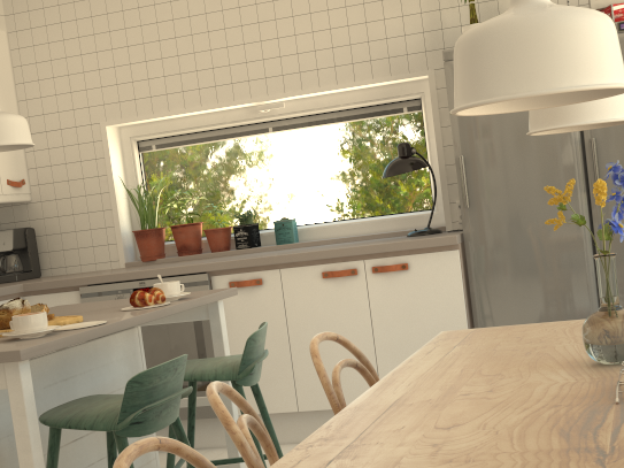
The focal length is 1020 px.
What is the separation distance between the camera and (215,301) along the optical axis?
12.7ft

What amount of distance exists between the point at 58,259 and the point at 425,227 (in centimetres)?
212

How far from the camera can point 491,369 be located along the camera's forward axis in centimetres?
204

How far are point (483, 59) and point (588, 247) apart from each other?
339cm

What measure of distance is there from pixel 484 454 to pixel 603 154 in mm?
3248

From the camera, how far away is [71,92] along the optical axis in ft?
19.0

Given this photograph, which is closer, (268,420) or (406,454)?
(406,454)

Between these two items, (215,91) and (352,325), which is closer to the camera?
(352,325)

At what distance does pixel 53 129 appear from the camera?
5.84m

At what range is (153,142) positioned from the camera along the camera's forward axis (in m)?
5.85

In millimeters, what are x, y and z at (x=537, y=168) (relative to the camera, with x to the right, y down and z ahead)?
(998, -290, 4490)

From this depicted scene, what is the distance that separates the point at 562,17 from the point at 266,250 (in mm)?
4327

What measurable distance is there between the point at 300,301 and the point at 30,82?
2.18 metres

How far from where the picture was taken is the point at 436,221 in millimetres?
5323

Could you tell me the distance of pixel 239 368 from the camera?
3322mm

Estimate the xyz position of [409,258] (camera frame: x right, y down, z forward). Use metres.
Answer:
(0.45, 0.11, 4.66)

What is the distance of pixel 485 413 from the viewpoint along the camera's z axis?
1.65m

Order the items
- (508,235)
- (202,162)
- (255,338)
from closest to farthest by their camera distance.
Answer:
(255,338), (508,235), (202,162)

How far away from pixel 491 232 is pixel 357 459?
10.6 ft

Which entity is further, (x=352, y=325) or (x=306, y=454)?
(x=352, y=325)

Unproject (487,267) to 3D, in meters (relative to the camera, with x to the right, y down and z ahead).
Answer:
(0.80, 0.15, 4.59)

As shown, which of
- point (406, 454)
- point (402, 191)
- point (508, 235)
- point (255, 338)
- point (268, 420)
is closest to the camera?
point (406, 454)

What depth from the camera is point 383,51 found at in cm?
521
